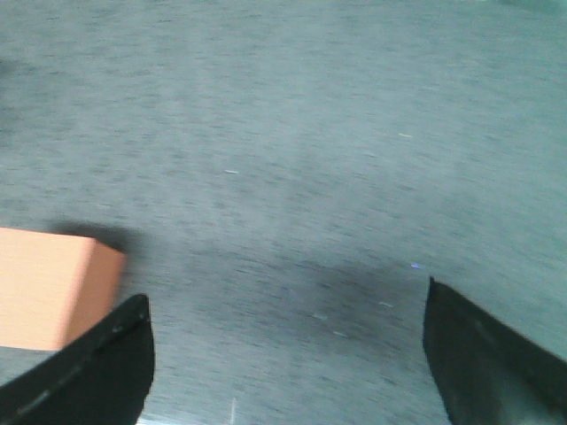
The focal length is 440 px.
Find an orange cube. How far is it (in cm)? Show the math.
Location: (59, 279)
Endpoints: (50, 350), (63, 235)
Span in the image = sqrt((63 - 50)^2 + (350 - 235)^2) = 116 px
Real span: about 5.8 cm
Depth = focal length * real span / span in the image = 440 * 5.8 / 116 = 22.0 cm
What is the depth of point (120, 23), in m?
0.346
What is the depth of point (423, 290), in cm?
30.2
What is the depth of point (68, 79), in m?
0.329
